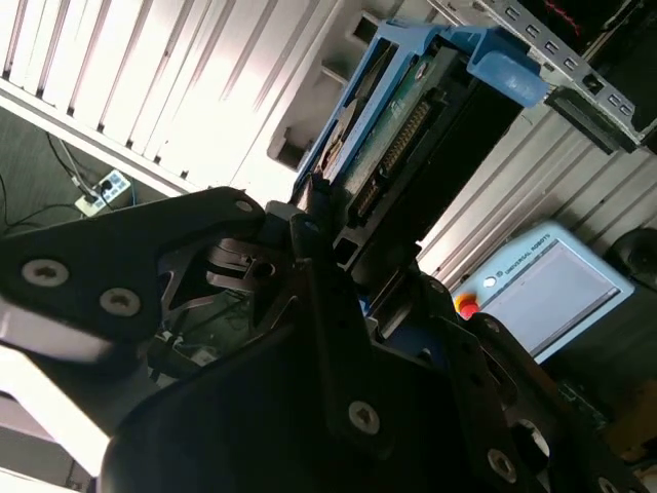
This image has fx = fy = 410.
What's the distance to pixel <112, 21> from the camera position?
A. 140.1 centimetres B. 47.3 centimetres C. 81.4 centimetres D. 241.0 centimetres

B

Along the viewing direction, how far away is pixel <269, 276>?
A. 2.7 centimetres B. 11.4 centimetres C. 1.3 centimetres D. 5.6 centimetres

B

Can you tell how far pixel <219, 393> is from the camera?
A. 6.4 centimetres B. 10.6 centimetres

A

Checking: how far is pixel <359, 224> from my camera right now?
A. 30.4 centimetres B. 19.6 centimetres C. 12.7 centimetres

C

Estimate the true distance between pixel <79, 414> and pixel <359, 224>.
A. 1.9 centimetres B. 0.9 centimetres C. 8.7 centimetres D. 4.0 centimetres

C

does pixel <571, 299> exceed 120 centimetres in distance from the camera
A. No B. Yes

A

